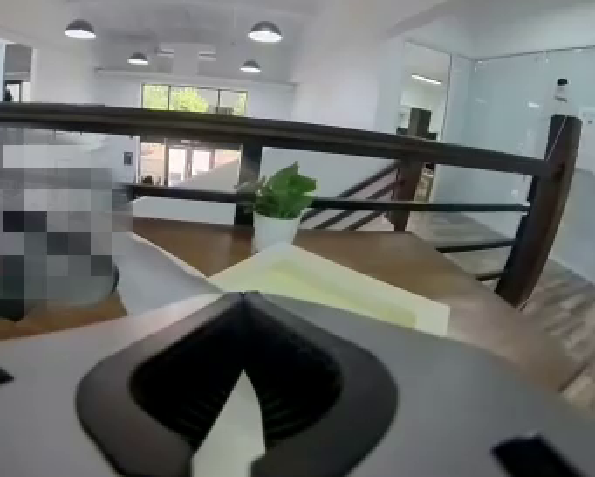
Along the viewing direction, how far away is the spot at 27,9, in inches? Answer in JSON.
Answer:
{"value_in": 79.6}
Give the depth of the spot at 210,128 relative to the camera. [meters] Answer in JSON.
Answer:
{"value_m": 0.612}
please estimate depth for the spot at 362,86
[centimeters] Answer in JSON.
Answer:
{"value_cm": 316.1}
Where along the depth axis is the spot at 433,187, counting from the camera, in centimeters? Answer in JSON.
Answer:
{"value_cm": 406.4}
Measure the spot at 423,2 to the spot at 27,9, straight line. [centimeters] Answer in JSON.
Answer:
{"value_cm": 650.7}
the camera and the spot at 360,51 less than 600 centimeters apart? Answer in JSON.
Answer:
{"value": true}
